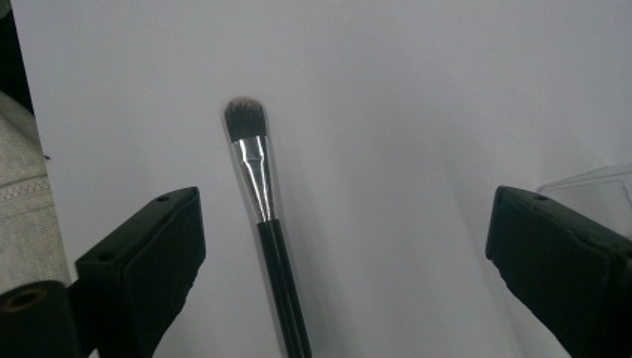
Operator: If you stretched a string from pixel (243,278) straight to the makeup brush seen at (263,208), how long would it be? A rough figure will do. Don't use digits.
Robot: four centimetres
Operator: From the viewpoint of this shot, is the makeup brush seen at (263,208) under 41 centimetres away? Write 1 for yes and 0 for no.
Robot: 1
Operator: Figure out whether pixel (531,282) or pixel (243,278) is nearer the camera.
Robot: pixel (531,282)
